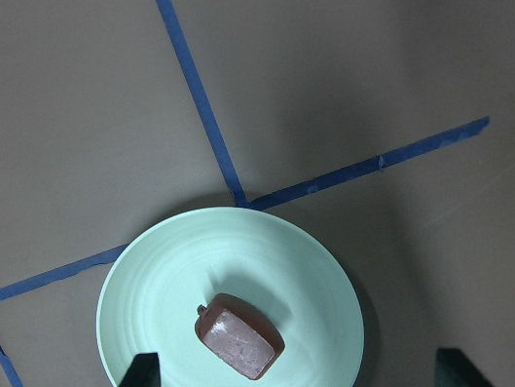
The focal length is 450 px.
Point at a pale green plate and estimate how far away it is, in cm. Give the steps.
Pixel: (156, 297)
Opposite edges: (96, 320), (362, 320)
Span in pixels = 362 − 96 = 266 px
True span ≈ 19.7 cm
Distance from the camera = focal length × true span / span in pixels = 450 × 19.7 / 266 = 33.3 cm
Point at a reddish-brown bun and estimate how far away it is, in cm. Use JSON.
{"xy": [239, 336], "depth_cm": 31.0}
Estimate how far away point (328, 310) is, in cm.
34.1
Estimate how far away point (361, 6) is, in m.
0.307
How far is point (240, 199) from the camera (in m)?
0.340
